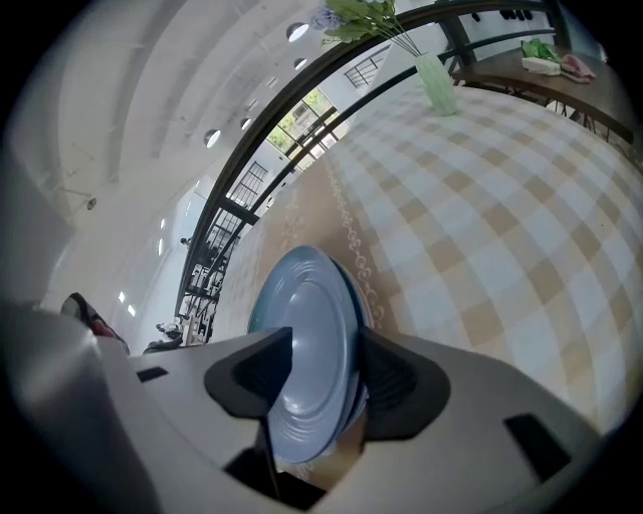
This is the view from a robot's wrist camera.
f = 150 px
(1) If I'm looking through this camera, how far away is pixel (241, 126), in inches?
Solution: 167.3
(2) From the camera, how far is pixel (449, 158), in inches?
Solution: 6.2
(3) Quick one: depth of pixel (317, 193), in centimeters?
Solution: 37.6
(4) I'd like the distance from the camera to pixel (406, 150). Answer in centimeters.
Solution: 22.4
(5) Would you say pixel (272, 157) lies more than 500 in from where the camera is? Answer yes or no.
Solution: no
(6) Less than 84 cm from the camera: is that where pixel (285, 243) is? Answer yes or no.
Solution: yes
